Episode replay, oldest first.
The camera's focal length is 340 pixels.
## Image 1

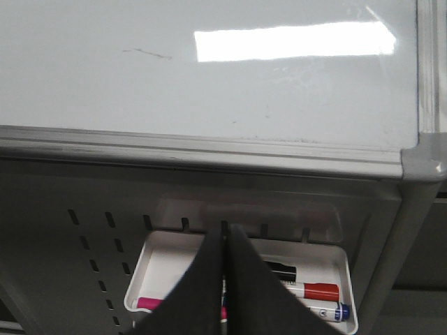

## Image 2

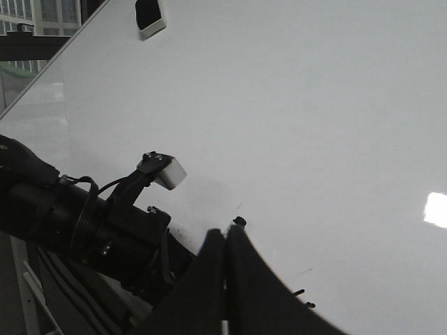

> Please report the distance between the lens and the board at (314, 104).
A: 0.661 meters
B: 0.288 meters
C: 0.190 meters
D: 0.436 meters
D
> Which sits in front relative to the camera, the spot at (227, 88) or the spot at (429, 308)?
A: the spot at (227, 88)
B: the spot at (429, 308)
B
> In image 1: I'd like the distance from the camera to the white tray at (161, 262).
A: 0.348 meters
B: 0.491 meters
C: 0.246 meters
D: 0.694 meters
A
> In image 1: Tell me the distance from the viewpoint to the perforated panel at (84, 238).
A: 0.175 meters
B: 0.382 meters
B
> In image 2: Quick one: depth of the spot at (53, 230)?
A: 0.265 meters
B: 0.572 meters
A
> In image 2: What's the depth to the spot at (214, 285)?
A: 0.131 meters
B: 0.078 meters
B
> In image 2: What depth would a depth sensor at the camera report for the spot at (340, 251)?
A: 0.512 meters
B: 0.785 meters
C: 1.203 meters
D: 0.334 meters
D
